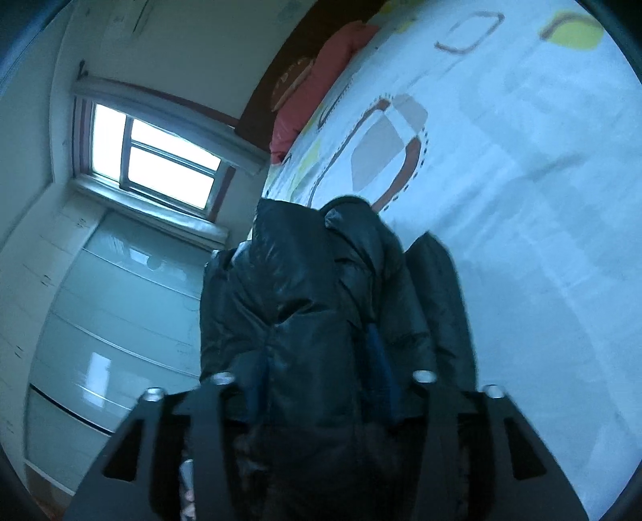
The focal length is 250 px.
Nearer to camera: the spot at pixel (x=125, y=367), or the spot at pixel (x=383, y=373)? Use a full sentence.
Checking the spot at pixel (x=125, y=367) against the spot at pixel (x=383, y=373), the one with less depth is the spot at pixel (x=383, y=373).

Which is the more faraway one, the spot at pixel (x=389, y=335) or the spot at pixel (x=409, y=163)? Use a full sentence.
Out of the spot at pixel (x=389, y=335) and the spot at pixel (x=409, y=163), the one further from the camera is the spot at pixel (x=409, y=163).

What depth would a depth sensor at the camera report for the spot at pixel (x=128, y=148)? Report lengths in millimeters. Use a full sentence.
Along the camera's viewing axis, the spot at pixel (x=128, y=148) is 1555 millimeters out.

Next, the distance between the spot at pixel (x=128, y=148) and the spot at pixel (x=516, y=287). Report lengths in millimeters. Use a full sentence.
A string stretched from the spot at pixel (x=128, y=148) to the spot at pixel (x=516, y=287) would measure 2682 millimeters.

